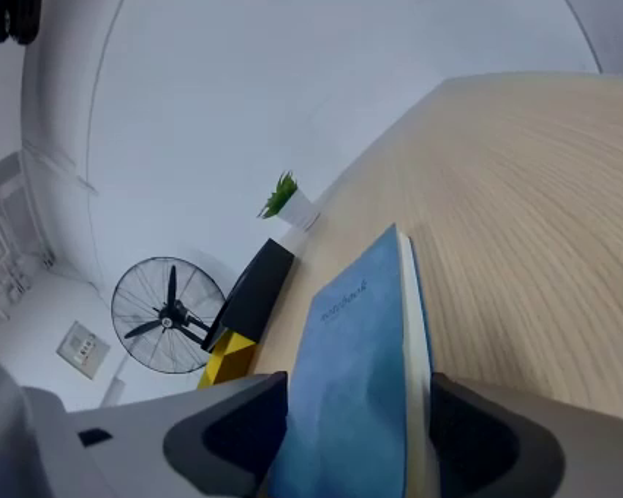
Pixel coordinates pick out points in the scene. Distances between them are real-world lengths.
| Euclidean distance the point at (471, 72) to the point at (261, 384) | 92.5cm. |
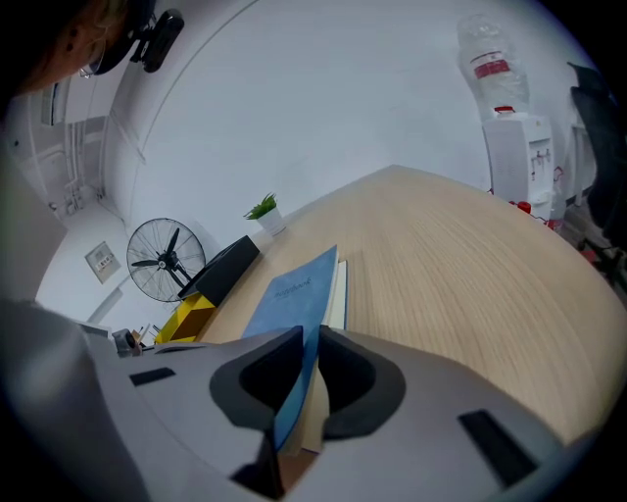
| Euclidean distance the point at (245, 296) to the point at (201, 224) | 119.9cm. |
